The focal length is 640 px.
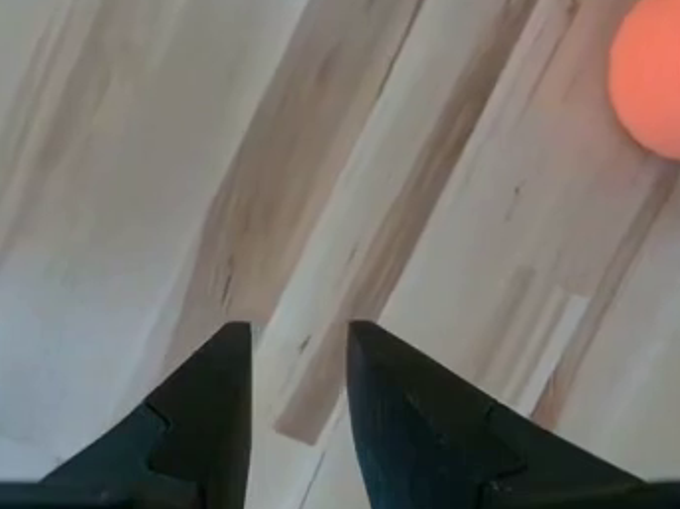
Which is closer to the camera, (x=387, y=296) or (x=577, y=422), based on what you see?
(x=387, y=296)

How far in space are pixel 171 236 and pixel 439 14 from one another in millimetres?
145

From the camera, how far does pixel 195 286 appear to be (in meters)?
0.266

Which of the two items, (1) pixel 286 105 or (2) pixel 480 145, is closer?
(1) pixel 286 105

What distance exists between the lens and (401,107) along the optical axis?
27.7 centimetres

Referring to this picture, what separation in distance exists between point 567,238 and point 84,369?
0.222 meters

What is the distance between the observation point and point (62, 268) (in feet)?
0.824

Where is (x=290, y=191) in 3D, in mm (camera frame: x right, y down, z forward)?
(-22, -27, 270)

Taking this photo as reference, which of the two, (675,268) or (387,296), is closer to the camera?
(387,296)

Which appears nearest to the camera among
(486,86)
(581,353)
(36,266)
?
(36,266)

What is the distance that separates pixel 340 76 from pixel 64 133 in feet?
0.377

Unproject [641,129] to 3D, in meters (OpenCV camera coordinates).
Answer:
(0.124, -0.053, 0.287)

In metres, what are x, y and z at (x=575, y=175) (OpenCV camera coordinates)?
(0.103, -0.036, 0.302)

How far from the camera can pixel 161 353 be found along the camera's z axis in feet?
0.877

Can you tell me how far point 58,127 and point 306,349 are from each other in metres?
0.140

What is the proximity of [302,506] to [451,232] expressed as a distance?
5.55 inches

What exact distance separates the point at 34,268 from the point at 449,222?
0.177m

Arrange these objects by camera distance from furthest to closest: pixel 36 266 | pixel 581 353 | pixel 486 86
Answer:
1. pixel 581 353
2. pixel 486 86
3. pixel 36 266

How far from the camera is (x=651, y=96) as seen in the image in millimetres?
268

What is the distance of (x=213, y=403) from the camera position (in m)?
0.073

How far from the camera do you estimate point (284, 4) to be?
0.257m

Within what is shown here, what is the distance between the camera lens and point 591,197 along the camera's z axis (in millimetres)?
306

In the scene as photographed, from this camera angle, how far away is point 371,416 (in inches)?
3.69
